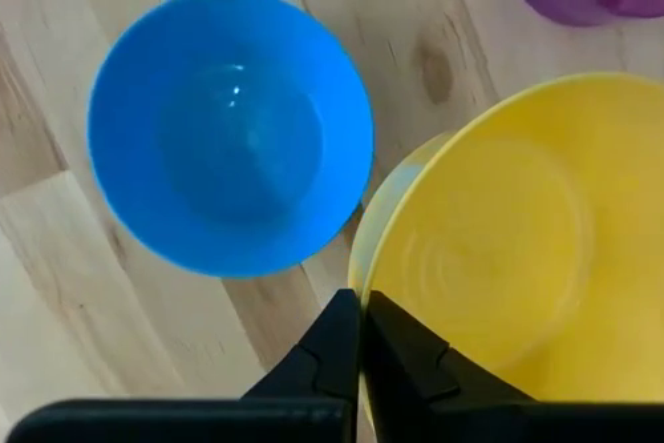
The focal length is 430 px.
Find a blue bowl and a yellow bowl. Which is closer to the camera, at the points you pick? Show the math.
Blue bowl: pixel (230, 128), depth ≈ 22.4 cm
Yellow bowl: pixel (551, 233), depth ≈ 15.0 cm
Depths: 15.0 < 22.4
Closer: yellow bowl
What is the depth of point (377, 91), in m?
0.236
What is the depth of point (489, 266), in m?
0.148
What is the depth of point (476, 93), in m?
0.245
